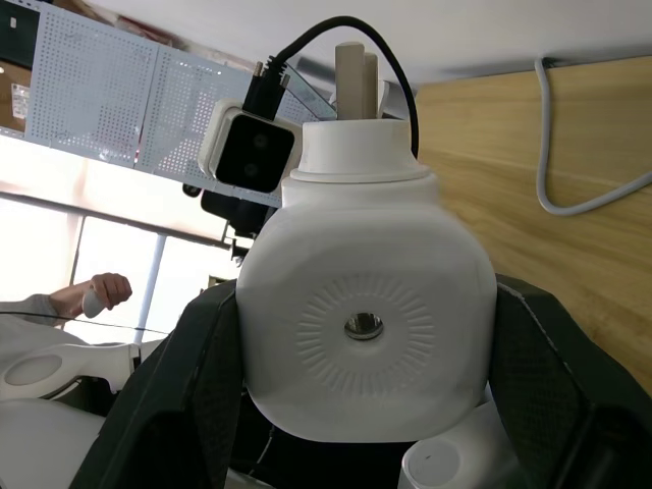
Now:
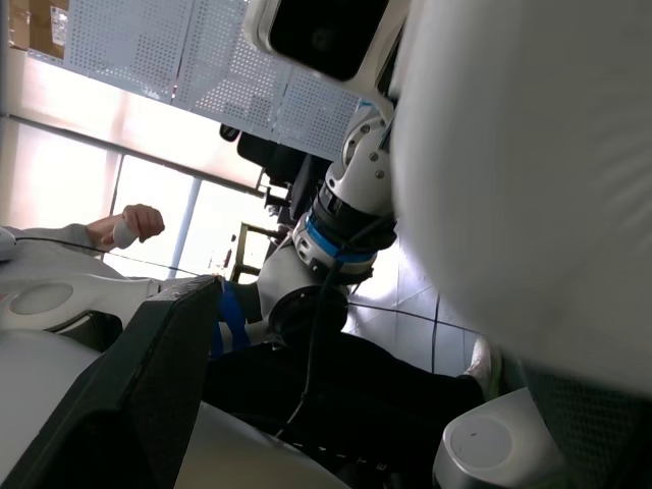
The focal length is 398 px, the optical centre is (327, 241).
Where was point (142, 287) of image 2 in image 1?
[123, 351]
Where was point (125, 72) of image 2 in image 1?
[87, 141]
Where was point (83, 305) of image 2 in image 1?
[72, 372]
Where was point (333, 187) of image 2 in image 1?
hidden
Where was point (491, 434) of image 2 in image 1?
[442, 454]
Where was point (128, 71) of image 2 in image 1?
[91, 140]
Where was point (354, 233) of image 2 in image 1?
hidden
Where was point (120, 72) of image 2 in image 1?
[82, 141]
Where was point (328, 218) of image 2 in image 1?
hidden
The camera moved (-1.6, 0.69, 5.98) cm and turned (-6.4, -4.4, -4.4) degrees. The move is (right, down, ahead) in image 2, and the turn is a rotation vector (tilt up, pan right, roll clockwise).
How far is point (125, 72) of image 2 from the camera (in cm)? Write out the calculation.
Match in image 1: (87, 141)
Lens distortion: small
With the camera's turn undone = (87, 141) rotated by (6.4, 4.4, 4.4) degrees = (129, 80)
Parallax in y = 80 - 72 = 8 px, too small to triangulate
Depth ~ 140.5 cm
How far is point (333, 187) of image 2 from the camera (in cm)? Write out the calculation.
Match in image 1: hidden, so can't triangulate
Depth ~ 26.9 cm
